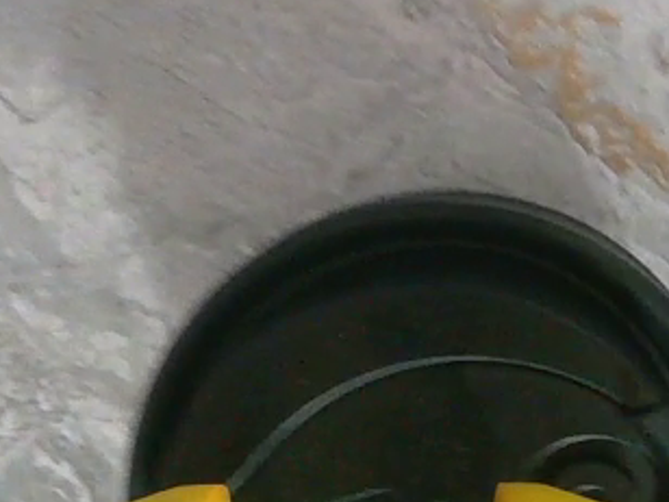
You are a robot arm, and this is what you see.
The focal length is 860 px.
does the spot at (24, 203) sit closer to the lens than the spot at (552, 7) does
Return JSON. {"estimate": false}
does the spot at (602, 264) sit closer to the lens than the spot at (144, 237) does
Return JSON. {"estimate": true}
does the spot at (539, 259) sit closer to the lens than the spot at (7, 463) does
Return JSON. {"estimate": true}
